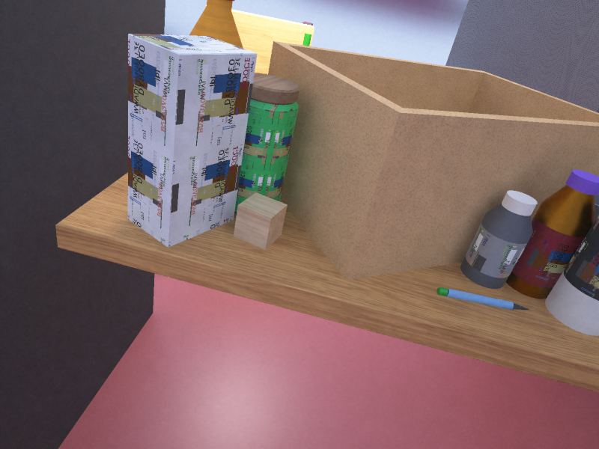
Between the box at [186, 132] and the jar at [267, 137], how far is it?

9.8 centimeters.

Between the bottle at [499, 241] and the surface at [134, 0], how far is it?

77.6 centimeters.

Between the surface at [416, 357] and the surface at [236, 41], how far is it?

127.2 centimeters.

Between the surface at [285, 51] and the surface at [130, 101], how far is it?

20.7 centimeters.

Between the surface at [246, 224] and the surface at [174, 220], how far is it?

7.3 centimeters.

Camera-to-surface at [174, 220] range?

40.4 centimeters.

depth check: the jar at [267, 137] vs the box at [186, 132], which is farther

The jar.

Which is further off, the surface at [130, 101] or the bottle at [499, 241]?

The bottle at [499, 241].

